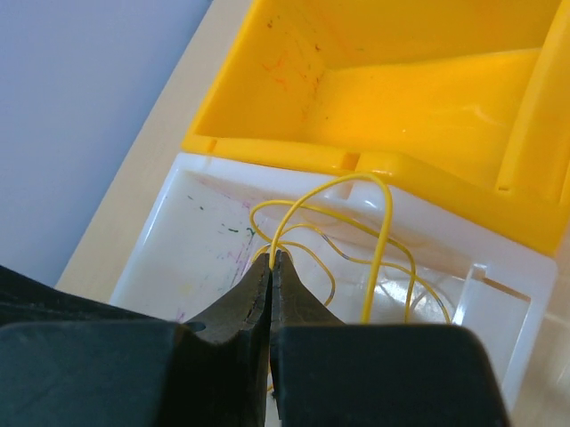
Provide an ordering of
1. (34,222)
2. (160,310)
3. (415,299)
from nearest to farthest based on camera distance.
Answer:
(415,299), (160,310), (34,222)

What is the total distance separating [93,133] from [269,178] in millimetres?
458

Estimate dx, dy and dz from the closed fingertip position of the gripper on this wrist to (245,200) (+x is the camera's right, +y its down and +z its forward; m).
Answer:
(-0.019, -0.028, 0.061)

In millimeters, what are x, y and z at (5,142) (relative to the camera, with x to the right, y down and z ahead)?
(-360, -94, 446)

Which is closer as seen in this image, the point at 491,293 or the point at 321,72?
the point at 491,293

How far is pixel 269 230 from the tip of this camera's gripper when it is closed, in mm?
90

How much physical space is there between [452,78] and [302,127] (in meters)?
0.102

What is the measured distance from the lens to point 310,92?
0.254 meters

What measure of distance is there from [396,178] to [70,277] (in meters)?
0.478

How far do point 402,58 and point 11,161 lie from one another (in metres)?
0.495

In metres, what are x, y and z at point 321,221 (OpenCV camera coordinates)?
(0.016, 0.002, 0.163)

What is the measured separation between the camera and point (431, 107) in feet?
0.642

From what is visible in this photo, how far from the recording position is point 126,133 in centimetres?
52.9

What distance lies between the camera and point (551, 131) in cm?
12.0

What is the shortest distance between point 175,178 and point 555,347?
189mm

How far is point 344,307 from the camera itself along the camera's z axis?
0.607 ft

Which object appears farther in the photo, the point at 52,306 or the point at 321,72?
the point at 321,72

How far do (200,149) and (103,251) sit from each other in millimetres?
300

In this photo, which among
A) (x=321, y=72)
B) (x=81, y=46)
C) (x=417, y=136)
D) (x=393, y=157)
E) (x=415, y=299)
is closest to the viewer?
(x=393, y=157)

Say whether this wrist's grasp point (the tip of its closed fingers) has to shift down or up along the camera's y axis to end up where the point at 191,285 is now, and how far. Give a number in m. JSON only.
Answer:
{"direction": "down", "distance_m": 0.025}

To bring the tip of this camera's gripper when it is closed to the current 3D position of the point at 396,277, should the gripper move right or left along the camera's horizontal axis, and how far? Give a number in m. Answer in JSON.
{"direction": "right", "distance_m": 0.059}

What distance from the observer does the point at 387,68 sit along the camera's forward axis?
225 mm

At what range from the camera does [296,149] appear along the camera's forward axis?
139mm

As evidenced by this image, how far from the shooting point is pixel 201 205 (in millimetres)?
212

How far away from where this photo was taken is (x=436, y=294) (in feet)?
0.526

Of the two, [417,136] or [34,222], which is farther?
[34,222]

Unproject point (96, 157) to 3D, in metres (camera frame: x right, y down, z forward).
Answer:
(-0.280, -0.086, 0.514)
